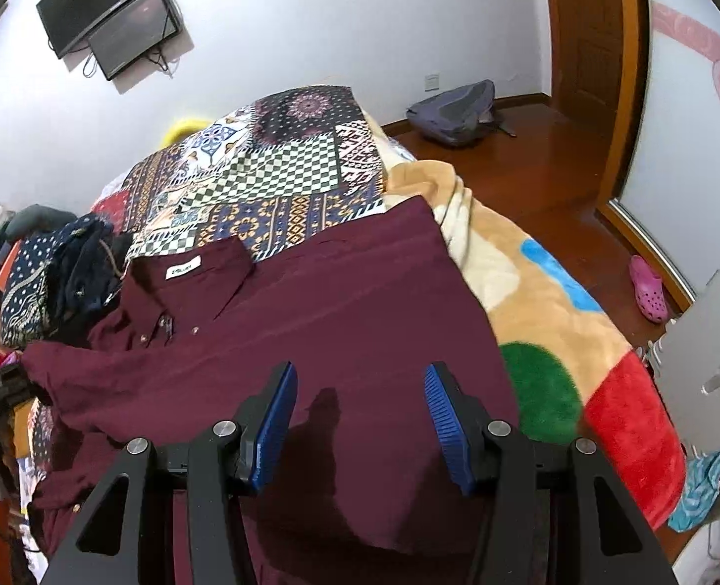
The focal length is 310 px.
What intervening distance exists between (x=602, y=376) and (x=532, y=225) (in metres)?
0.960

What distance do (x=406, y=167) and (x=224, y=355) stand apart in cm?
30.6

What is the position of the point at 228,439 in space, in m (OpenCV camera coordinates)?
(-0.035, 0.039, 0.070)

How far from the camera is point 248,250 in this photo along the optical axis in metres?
0.362

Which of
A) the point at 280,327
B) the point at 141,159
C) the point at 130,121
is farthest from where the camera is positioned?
the point at 141,159

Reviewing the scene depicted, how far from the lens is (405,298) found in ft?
0.649

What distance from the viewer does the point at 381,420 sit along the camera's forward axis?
0.475 ft

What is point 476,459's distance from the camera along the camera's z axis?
0.066 meters

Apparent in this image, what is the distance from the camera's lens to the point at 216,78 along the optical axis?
3.328ft

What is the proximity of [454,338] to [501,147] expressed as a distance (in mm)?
1448

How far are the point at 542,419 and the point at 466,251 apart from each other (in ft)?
0.551

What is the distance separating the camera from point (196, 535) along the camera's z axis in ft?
0.128

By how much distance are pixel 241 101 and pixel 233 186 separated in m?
1.010

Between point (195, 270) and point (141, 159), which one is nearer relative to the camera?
point (195, 270)

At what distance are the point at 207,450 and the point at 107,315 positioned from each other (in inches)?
17.83

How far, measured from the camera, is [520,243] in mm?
268

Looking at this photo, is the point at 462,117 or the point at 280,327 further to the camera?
the point at 462,117

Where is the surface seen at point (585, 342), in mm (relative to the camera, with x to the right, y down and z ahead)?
(162, 35, 174)

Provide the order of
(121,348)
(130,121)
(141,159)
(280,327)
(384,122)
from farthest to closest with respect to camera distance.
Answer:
(384,122), (141,159), (130,121), (121,348), (280,327)

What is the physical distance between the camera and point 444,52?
1192 millimetres

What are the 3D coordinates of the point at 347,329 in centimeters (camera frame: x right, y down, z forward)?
(-0.8, 2.4, 19.3)

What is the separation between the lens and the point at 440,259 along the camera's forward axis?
0.693 ft
